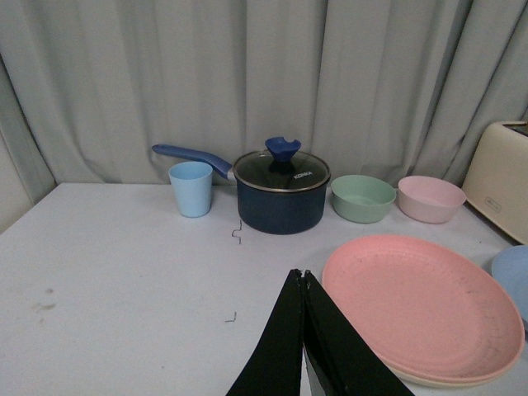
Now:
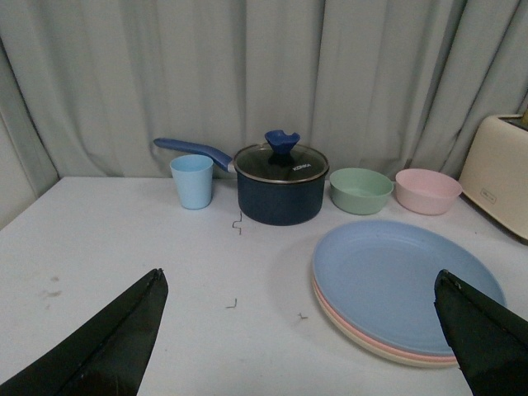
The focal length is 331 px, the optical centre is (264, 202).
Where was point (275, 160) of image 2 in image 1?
[276, 167]
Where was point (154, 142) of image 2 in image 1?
[153, 148]
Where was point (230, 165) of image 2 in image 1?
[230, 172]
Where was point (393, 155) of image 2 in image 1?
[396, 162]
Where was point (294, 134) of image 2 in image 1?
[295, 141]
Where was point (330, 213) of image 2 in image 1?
[331, 221]
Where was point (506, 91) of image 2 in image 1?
[511, 98]
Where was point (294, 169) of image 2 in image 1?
[294, 177]
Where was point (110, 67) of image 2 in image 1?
[108, 73]
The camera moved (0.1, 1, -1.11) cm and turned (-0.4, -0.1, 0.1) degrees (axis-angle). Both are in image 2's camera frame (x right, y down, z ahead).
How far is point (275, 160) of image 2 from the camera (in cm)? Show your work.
Same point in image 1: (276, 167)
Lens distortion: small
With the camera's turn undone = (276, 167) rotated by (0.4, 0.1, -0.1) degrees = (277, 165)
Parallax in y = 165 - 160 = 5 px, too small to triangulate
Estimated depth: about 57.4 cm
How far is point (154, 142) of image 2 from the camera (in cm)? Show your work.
Same point in image 1: (153, 148)
Lens distortion: small
With the camera's turn undone = (153, 148) rotated by (0.4, 0.1, -0.1) degrees = (153, 146)
Parallax in y = 146 - 142 = 4 px, too small to triangulate
Estimated depth: about 64.7 cm
